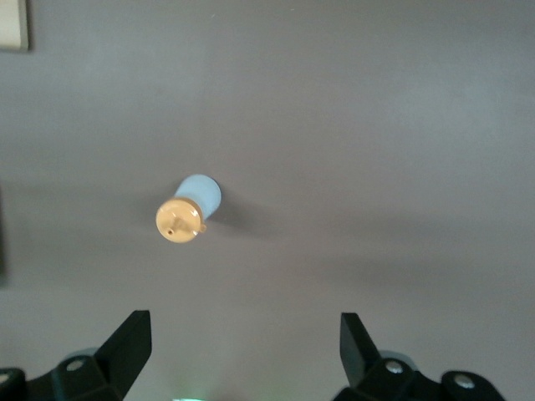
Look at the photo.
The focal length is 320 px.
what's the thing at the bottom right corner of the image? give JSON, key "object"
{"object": "black gripper finger"}
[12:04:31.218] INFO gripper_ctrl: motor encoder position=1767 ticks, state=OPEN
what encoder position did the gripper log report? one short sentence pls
The log reported an encoder position of 1767 ticks.
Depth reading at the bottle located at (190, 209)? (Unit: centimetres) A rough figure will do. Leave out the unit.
39
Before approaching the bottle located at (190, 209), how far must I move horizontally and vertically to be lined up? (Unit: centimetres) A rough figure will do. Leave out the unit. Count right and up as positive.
[-8, +3]
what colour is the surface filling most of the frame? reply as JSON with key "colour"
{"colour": "grey"}
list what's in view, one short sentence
I can see a small bottle-like object with an orange-yellow top and light blue body, two black gripper fingers, a partly visible beige object at the top left and a bit of green at the bottom edge, all against a grey surface.
